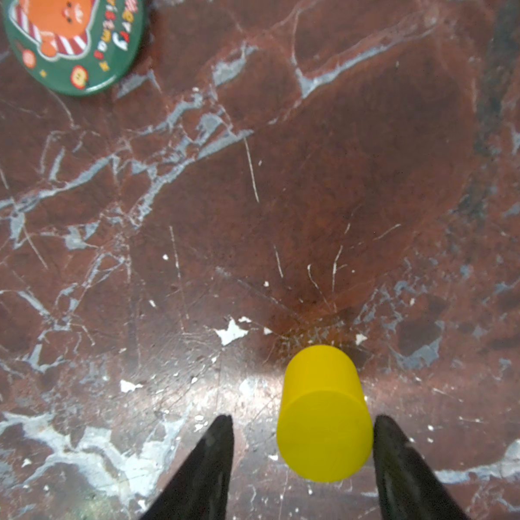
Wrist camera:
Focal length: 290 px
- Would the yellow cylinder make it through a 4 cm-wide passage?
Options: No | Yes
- Yes
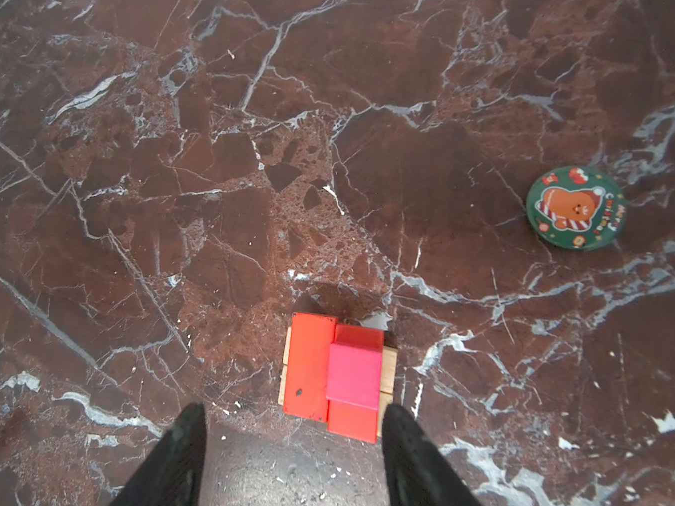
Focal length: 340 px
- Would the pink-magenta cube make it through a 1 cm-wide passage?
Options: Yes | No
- No
